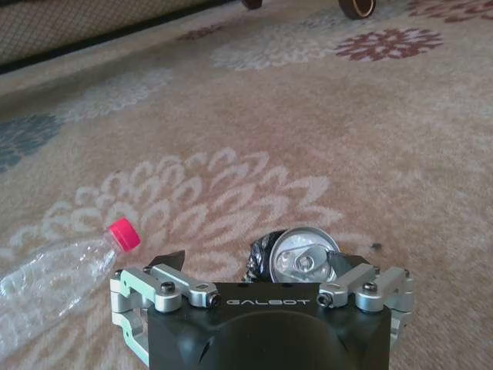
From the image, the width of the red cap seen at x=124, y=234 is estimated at 2.0 cm.
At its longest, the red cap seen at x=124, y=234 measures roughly 3.1 cm.
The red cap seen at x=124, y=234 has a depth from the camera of 28.4 cm.
